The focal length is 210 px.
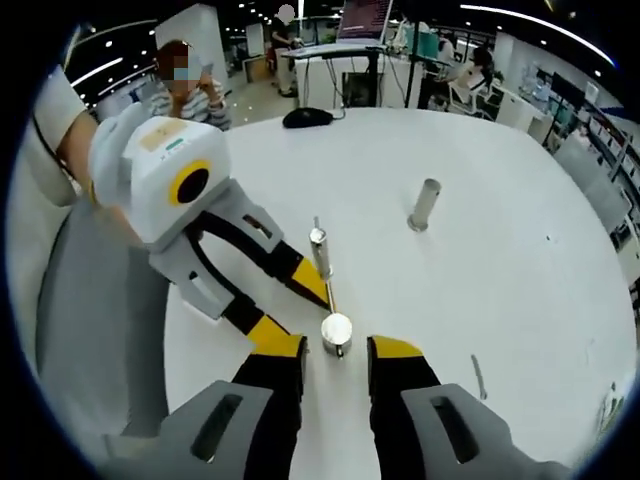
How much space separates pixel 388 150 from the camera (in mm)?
342

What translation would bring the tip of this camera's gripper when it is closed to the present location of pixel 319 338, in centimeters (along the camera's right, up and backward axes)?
(-1.4, -2.2, -5.1)

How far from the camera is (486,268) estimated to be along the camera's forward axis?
0.670ft

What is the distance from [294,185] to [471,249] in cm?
25.4

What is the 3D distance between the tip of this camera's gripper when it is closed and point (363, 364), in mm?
60

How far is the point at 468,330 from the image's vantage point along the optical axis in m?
0.167

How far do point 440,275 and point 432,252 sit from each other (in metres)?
0.029

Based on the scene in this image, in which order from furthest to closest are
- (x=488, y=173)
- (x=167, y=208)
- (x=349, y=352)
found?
(x=488, y=173)
(x=349, y=352)
(x=167, y=208)

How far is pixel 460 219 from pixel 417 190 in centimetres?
7.5

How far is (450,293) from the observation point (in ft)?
0.629

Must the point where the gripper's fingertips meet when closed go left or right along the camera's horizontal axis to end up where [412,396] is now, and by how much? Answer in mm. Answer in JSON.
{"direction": "right", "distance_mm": 20}

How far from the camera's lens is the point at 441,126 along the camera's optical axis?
0.423 metres

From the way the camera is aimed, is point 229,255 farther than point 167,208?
Yes

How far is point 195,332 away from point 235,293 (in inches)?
4.36

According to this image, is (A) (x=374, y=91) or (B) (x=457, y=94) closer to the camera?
(A) (x=374, y=91)

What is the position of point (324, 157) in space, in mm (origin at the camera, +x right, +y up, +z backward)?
(-9, 144, -332)

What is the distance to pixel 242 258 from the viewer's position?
227 mm

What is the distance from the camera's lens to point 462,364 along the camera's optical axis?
0.148 metres

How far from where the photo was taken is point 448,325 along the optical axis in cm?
17.3

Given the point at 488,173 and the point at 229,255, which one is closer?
the point at 229,255

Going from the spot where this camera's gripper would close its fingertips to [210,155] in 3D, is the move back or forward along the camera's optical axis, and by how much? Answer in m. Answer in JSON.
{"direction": "back", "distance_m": 0.038}

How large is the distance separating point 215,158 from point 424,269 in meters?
0.211

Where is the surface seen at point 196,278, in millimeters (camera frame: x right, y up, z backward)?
(-88, -23, -119)

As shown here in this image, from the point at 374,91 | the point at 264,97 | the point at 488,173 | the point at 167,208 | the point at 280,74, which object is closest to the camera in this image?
the point at 167,208

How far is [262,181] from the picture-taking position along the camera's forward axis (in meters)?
0.304

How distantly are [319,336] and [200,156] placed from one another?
166 mm

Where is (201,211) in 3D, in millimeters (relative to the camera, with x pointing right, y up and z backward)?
(-88, 22, -125)
